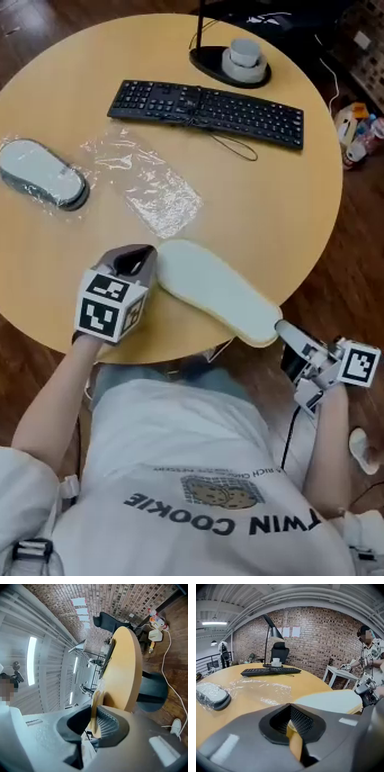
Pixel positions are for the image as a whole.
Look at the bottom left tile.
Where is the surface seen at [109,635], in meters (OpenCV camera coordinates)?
(0.575, -1.591, 1.761)

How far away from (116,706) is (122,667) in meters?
0.125

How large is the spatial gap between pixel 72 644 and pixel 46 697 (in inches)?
124.41

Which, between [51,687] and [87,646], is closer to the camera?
[51,687]

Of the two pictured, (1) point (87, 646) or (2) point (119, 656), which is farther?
(1) point (87, 646)

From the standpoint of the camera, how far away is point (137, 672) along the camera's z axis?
10.5 centimetres

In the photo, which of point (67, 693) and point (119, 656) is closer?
point (119, 656)

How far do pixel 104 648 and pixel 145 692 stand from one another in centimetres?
88.8

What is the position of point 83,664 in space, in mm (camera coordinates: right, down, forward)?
(-986, -1187, 4920)

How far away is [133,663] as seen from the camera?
11.5 cm

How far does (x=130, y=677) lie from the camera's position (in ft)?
0.392

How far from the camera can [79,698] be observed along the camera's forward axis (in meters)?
5.493

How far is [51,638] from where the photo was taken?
1.457 metres

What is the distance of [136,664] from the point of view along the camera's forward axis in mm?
108

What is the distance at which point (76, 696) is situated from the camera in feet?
17.940

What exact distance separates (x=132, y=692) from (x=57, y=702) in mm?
4597

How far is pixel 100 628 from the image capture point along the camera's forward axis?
1.459 metres

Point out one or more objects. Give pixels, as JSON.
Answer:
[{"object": "cream foam slipper", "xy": [96, 697]}]
